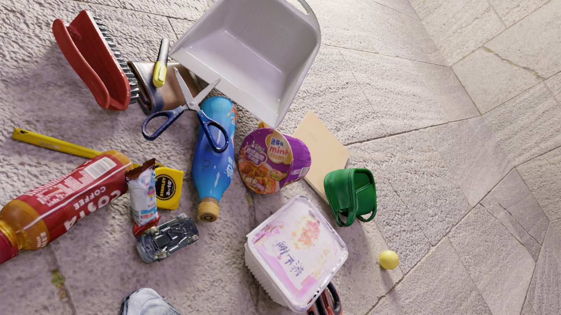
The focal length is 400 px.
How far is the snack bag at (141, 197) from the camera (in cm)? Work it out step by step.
Opposite edges: (136, 167), (141, 234)
Physical size across the view: about 8.5 cm
Apparent size = sqrt((141 - 136)^2 + (234 - 167)^2) = 67 px
Distance from the camera = focal length * physical size / apparent size = 400 * 8.5 / 67 = 50.7 cm
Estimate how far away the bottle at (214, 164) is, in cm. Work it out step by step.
Opposite edges: (220, 96), (207, 222)
Physical size across the view: about 19.8 cm
Apparent size = sqrt((220 - 207)^2 + (222 - 96)^2) = 127 px
Distance from the camera = focal length * physical size / apparent size = 400 * 19.8 / 127 = 62.4 cm
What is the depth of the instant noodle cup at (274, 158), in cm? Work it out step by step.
Opposite edges: (237, 158), (311, 158)
Physical size across the view: about 13.0 cm
Apparent size = 311 - 237 = 74 px
Distance from the camera = focal length * physical size / apparent size = 400 * 13.0 / 74 = 70.3 cm
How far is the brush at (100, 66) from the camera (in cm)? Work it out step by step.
Opposite edges: (72, 20), (125, 109)
Physical size across the view: about 14.4 cm
Apparent size = sqrt((125 - 72)^2 + (109 - 20)^2) = 104 px
Distance from the camera = focal length * physical size / apparent size = 400 * 14.4 / 104 = 55.4 cm
